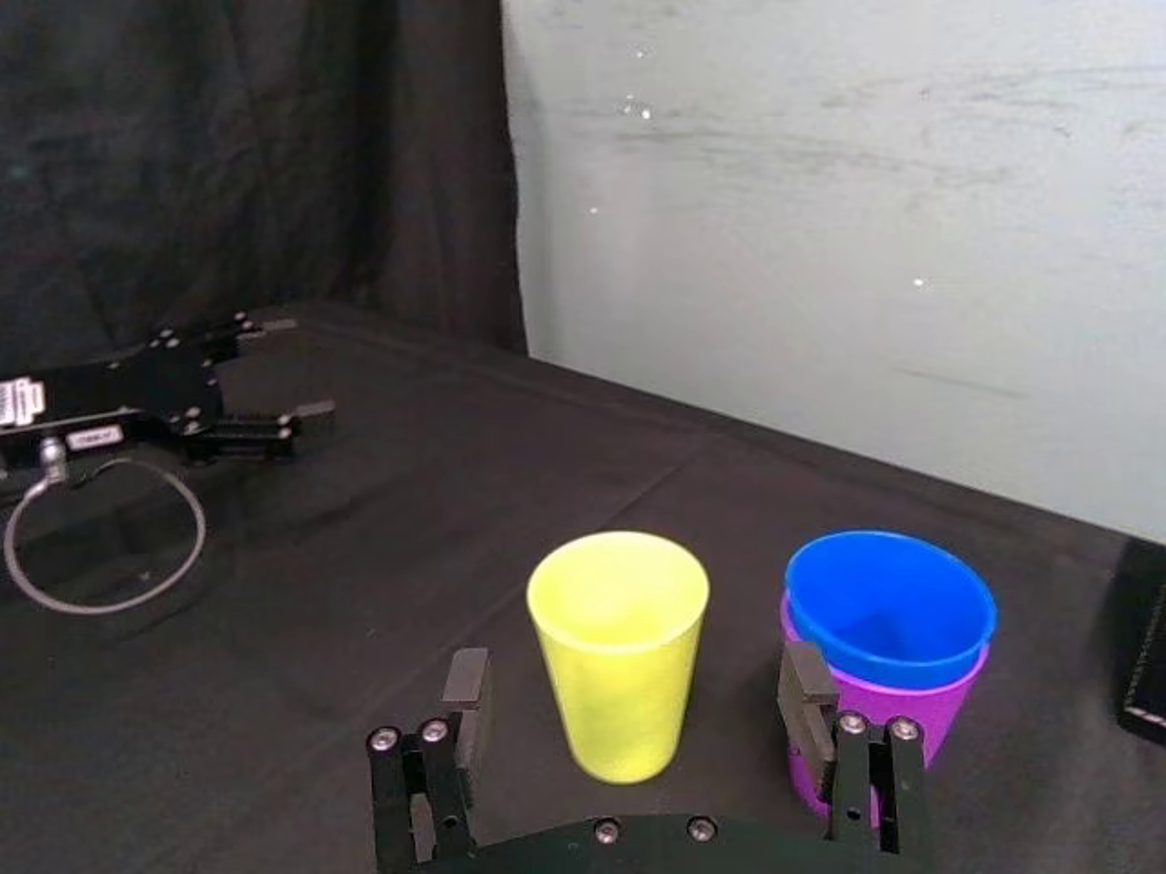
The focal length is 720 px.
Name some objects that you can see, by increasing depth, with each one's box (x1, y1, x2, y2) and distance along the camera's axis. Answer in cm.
purple cup: [780, 594, 989, 814], 21.6 cm
blue cup: [785, 530, 997, 690], 26.7 cm
yellow cup: [527, 532, 709, 783], 29.4 cm

